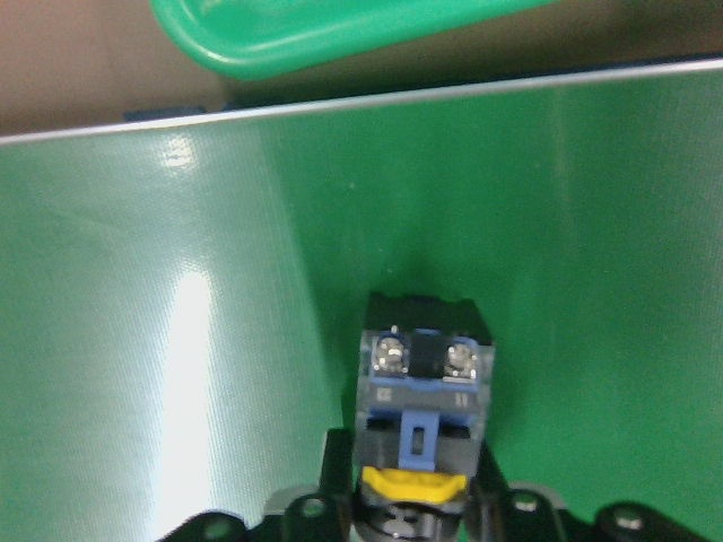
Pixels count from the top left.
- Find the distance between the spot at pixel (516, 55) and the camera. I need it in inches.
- Looks like 7 in.
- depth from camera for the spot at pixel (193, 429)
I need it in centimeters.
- It's about 15 cm away.
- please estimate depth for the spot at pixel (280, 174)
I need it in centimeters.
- About 13 cm.
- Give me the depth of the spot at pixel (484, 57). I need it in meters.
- About 0.19 m from the camera.
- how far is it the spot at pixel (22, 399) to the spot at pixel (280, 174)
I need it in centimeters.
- About 10 cm.
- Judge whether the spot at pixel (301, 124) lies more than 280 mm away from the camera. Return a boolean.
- False
